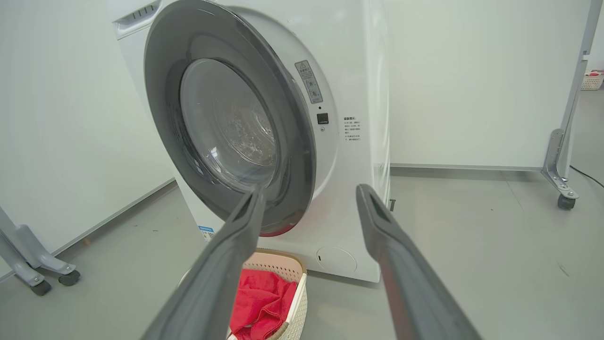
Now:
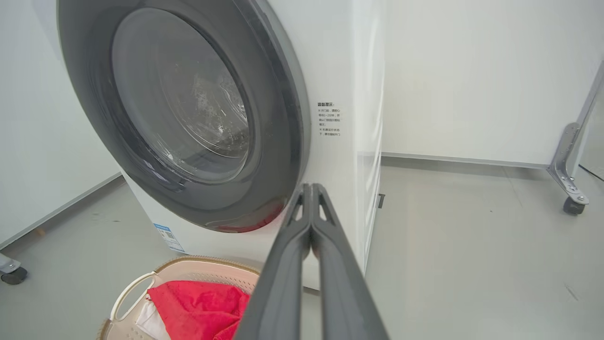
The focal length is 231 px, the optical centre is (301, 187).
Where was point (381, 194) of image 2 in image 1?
[392, 199]
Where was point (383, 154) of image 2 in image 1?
[391, 164]
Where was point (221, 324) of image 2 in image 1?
[266, 299]
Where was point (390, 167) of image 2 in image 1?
[398, 177]
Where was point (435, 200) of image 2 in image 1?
[440, 203]
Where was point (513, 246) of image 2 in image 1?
[512, 237]
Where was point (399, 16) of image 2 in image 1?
[398, 49]
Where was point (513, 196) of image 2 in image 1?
[511, 196]
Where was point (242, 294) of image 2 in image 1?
[279, 279]
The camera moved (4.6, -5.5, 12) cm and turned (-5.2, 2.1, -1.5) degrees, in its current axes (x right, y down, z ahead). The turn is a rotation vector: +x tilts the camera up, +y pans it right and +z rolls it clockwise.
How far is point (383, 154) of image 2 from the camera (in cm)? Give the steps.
Match in image 1: (391, 164)
Lens distortion: small
Without the rotation = (391, 164) rotated by (5.2, -2.1, 1.5) degrees = (383, 145)
Parallax in y = 145 − 154 = -9 px, too small to triangulate
Depth by eye ≈ 99.2 cm
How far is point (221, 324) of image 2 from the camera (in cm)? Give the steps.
Match in image 1: (266, 299)
Lens distortion: small
Without the rotation = (266, 299) rotated by (5.2, -2.1, 1.5) degrees = (256, 274)
Parallax in y = 274 − 324 = -50 px
Pixels from centre = 274 − 187 = 87 px
Depth = (focal length × move down − pixels from centre × move ahead) / parallax = (231 × (-5.5) − 87 × 12) / (-50) = (-1270.5 − 1044) / (-50) = -2314.5 / (-50) = 46.3 cm
